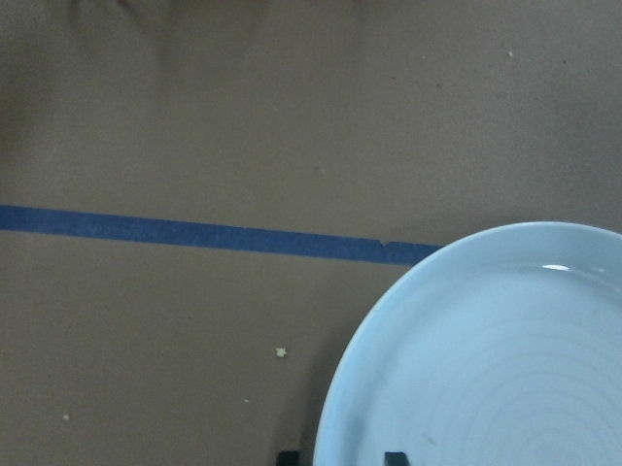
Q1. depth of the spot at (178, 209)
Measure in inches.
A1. Somewhere near 7.2 in.

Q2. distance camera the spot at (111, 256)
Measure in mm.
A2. I'd say 175 mm.

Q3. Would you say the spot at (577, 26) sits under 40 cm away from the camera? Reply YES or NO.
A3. YES.

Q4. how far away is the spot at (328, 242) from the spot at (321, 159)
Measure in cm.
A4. That's roughly 3.7 cm.

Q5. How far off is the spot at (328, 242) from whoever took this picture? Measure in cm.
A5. It's 18.6 cm away.

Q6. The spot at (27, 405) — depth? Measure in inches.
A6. The depth is 6.3 in.

